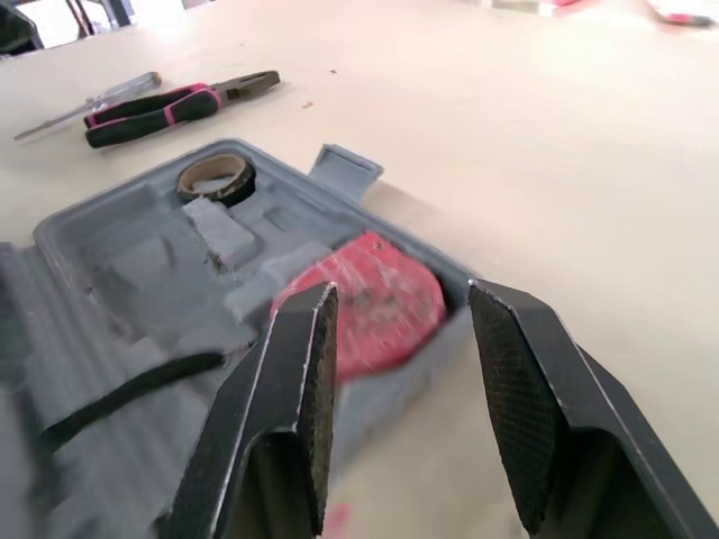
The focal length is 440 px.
relative depth the spot at pixel column 106, row 386 wrt the spot at pixel column 281, row 380: 3 inches
far object the spot at pixel column 94, row 257 vs the spot at pixel column 127, row 78: the spot at pixel column 127, row 78
the spot at pixel column 198, row 215 observed depth: 9 inches
nearer item, the spot at pixel column 372, row 384 vs the spot at pixel column 315, row 183: the spot at pixel column 372, row 384
